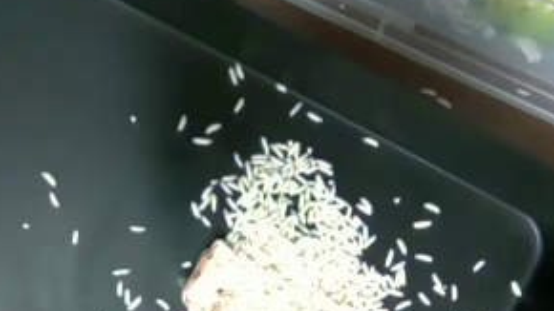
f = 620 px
- the spot at (x=362, y=308) depth from viewpoint: 24.3 cm
- the spot at (x=153, y=142) ↔ the spot at (x=142, y=124) distance: 0.8 cm
- distance from camera to the spot at (x=153, y=142): 23.4 cm
- sensor-to-spot at (x=440, y=208) distance: 25.1 cm
- estimated depth of the spot at (x=21, y=208): 22.5 cm
- depth to the spot at (x=434, y=300): 24.9 cm
- the spot at (x=16, y=117) camera distance: 22.6 cm
